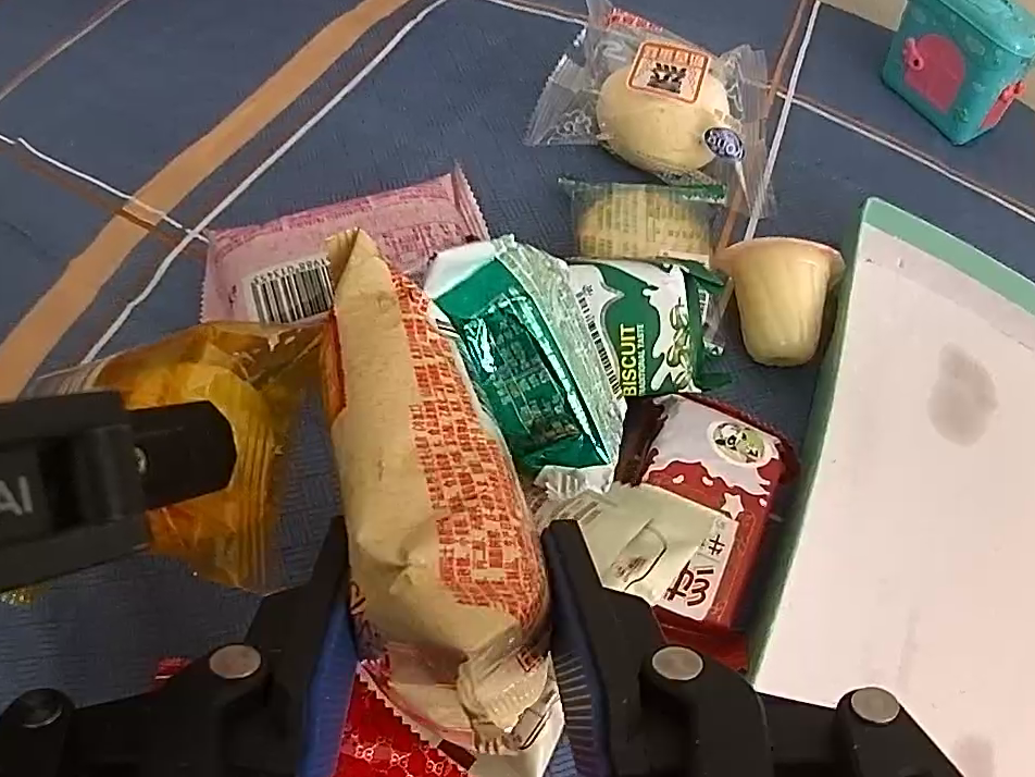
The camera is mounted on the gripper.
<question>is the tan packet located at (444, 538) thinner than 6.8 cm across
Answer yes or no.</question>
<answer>yes</answer>
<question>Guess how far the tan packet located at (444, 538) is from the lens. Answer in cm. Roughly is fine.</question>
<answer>10 cm</answer>
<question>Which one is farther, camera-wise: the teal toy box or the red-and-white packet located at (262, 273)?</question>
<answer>the teal toy box</answer>
